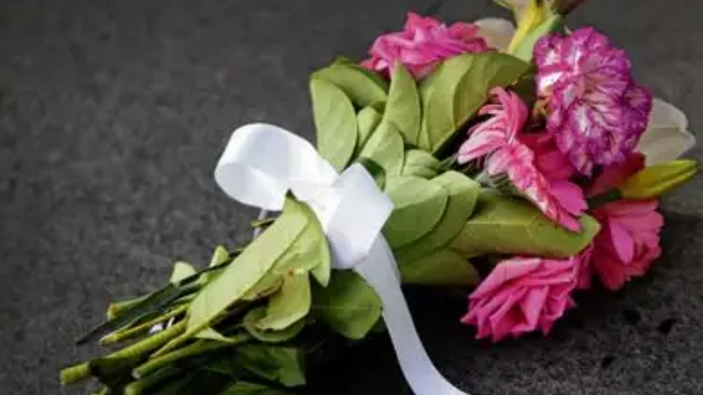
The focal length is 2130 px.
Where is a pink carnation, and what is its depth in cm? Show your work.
Position in the image: (590, 98)
Opposite edges: (561, 35), (615, 163)
Span in pixels = √((615 - 561)² + (163 - 35)²) = 139 px
Physical span ≈ 7.2 cm
Depth = focal length · physical span / span in pixels = 2130 · 7.2 / 139 = 110.3 cm
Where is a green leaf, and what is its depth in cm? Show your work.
Position in the image: (520, 231)
Opposite edges: (464, 228), (593, 237)
Span in pixels = √((593 - 464)² + (237 - 228)²) = 129 px
Physical span ≈ 6.9 cm
Depth = focal length · physical span / span in pixels = 2130 · 6.9 / 129 = 113.9 cm
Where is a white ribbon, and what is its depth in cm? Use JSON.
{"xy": [374, 258], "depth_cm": 110.8}
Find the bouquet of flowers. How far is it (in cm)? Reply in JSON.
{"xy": [408, 210], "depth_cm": 112.2}
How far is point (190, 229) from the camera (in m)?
1.293
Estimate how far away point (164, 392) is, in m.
1.082
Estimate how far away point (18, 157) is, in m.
1.390
